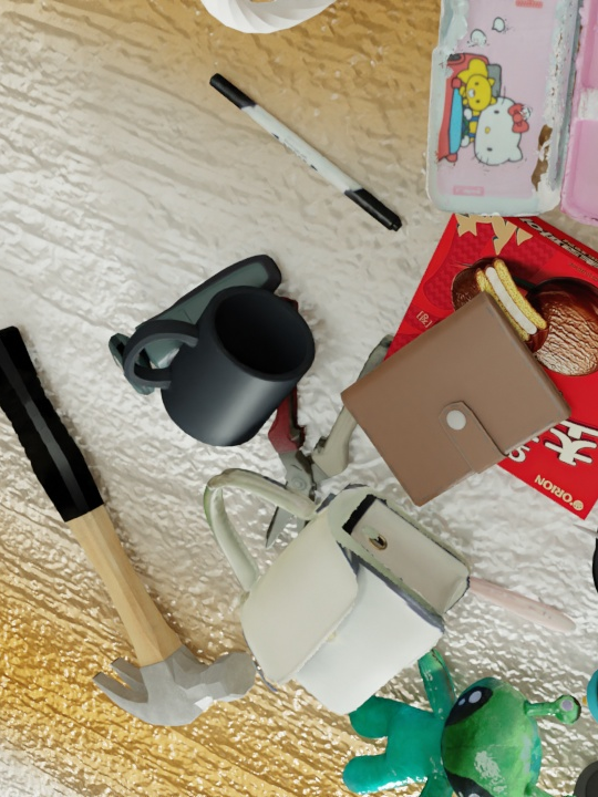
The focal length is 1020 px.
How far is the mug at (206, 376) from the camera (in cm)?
62.5
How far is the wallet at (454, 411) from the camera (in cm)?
59.4
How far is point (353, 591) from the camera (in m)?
0.627
